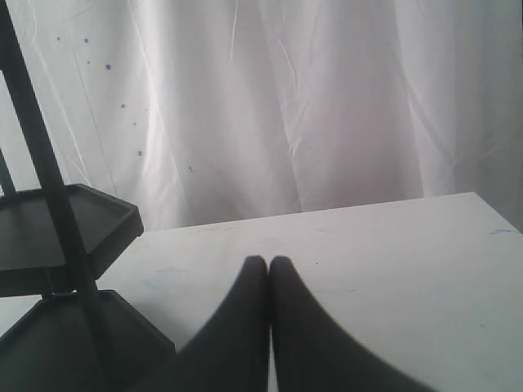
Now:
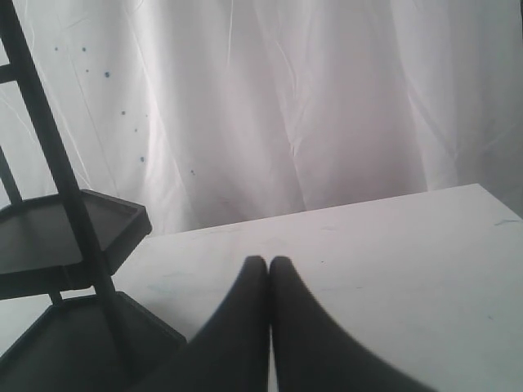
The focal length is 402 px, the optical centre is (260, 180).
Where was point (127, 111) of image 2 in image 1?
[127, 104]
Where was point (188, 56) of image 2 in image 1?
[190, 52]
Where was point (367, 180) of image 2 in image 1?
[364, 184]
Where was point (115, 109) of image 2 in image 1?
[115, 102]
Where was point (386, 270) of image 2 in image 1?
[380, 275]
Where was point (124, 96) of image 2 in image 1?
[124, 90]
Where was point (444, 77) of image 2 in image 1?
[446, 85]
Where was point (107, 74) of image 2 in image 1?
[108, 67]
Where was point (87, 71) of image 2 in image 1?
[88, 63]
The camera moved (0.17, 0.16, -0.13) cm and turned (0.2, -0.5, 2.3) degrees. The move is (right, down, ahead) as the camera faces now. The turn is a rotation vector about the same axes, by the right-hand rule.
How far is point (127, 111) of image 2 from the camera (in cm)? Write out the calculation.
Same point in image 1: (127, 104)
Lens distortion: small
Corrected for the turn = (127, 104) rotated by (-0.2, 0.5, -2.3) degrees = (128, 111)
Shift in x = 128 - 127 = 1 px, too small to triangulate
Estimated depth: about 83.2 cm
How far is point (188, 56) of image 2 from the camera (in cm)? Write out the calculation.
Same point in image 1: (190, 52)
Lens distortion: small
Corrected for the turn = (190, 52) rotated by (-0.2, 0.5, -2.3) degrees = (189, 57)
Shift in x = 189 - 188 = 1 px, too small to triangulate
Estimated depth: about 77.5 cm
